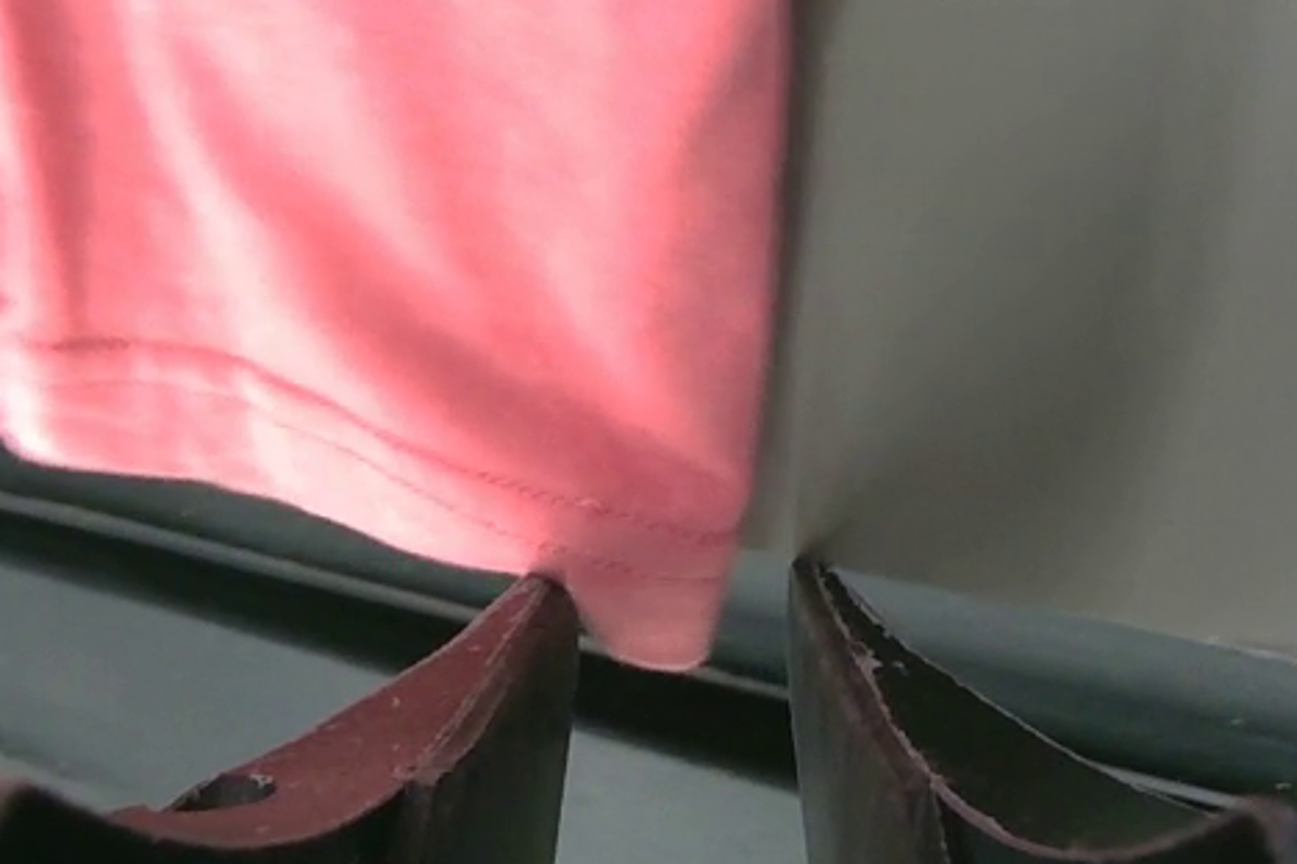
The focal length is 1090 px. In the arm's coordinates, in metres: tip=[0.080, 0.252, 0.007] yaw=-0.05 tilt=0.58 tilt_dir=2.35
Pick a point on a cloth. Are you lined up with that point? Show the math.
Cloth: pixel (304, 123)
Going straight down, the gripper lands at: (680, 584)
Error right in the picture ≈ -0.046 m
Error up in the picture ≈ 0.059 m
Picture right, in the arm's axes = (cos(yaw), sin(yaw)) = (cos(-0.05), sin(-0.05)) = (0.999, -0.050)
Picture up, in the arm's axes = (-sin(yaw), cos(yaw)) = (0.050, 0.999)
Move = error right × picture right + error up × picture up = -0.046 × (0.999, -0.050) + 0.059 × (0.050, 0.999) = (-0.043, 0.061) m
Target = tip + move = (0.080, 0.252) + (-0.043, 0.061) = (0.037, 0.313) m
Length of the move = √((-0.043)² + 0.061²) = 0.075 m
Lined up (within 0.02 m)? 0.075 ≥ 0.02, so no
